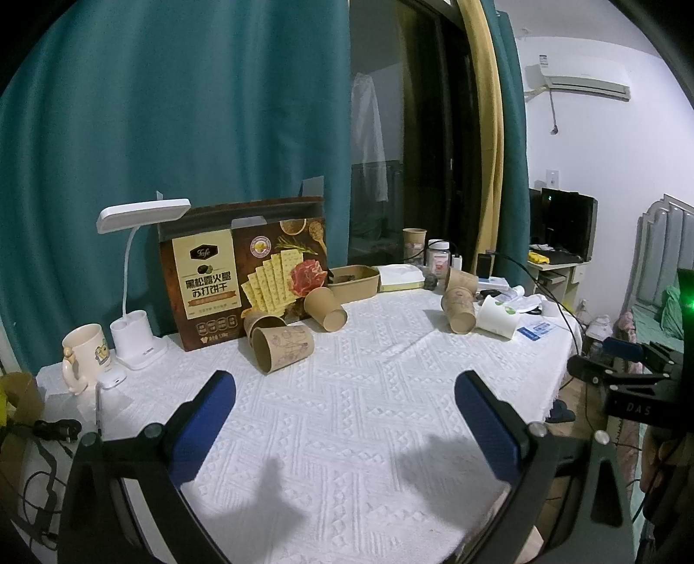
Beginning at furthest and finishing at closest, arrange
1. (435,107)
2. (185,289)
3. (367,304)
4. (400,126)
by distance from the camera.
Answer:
(400,126)
(435,107)
(367,304)
(185,289)

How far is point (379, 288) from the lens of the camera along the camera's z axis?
70.9 centimetres

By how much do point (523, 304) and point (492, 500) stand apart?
0.53 meters

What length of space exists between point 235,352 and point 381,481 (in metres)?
0.34

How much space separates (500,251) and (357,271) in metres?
0.80

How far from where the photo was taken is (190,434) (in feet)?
0.22

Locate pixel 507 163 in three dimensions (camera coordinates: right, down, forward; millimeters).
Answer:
(747, -604, 939)

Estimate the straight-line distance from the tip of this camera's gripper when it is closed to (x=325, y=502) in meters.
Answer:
0.18

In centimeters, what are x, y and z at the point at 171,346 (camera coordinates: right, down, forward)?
(-35.1, 10.3, 45.7)

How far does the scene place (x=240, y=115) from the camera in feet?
1.53

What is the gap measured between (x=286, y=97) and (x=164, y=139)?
29.3cm

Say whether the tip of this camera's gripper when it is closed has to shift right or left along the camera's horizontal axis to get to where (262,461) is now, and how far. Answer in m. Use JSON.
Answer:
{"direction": "left", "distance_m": 0.091}

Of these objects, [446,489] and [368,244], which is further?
[368,244]

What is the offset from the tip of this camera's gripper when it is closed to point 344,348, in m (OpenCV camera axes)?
(0.001, 0.060, 0.345)

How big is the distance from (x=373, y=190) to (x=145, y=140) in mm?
1299

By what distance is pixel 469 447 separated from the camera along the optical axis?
25.4 cm

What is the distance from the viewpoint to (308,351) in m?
0.43

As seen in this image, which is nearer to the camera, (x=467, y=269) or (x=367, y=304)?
(x=367, y=304)

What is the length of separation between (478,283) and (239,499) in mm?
726

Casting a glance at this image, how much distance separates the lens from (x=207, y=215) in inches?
15.98

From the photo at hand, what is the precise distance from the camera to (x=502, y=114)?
84.6 cm

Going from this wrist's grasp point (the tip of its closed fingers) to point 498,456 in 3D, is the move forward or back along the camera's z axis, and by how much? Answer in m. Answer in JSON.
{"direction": "back", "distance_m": 0.065}

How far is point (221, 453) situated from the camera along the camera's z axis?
9.86 inches

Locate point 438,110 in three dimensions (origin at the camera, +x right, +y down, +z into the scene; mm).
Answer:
(482, -940, 1055)

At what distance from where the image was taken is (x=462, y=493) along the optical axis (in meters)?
0.20

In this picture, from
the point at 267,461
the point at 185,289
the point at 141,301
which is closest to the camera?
the point at 267,461

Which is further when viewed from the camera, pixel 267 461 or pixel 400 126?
pixel 400 126
